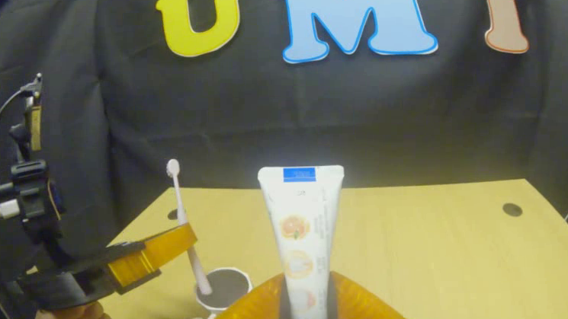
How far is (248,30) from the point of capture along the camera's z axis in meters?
0.590

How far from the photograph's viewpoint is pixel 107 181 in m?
0.890

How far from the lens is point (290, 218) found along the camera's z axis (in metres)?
0.108

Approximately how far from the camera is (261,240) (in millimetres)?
457

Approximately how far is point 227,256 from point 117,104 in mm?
860

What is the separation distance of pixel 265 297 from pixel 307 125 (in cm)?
55.5

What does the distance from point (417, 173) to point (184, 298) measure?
1.984 ft

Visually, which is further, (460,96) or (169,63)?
(169,63)

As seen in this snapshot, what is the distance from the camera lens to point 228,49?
630 mm

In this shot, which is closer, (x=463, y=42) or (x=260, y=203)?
(x=463, y=42)

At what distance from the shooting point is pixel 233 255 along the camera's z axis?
421 millimetres

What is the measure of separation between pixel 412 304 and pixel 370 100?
0.482 m

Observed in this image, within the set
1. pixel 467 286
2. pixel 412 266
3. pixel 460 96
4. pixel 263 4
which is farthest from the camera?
pixel 263 4

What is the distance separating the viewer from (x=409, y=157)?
0.553m

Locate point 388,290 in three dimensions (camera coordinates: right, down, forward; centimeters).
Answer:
(14.9, 21.7, 28.6)

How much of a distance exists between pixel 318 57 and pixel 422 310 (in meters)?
0.615

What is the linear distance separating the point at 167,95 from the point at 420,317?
0.917 m

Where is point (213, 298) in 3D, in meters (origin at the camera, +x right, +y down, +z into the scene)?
(-0.092, 0.192, 0.247)

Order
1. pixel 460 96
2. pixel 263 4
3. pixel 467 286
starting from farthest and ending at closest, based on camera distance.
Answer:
pixel 263 4 → pixel 460 96 → pixel 467 286

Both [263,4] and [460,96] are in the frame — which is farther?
[263,4]

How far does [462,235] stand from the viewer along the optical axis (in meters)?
0.351

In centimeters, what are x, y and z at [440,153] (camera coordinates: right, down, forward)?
(38.4, -2.2, 51.8)

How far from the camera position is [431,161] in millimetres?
534
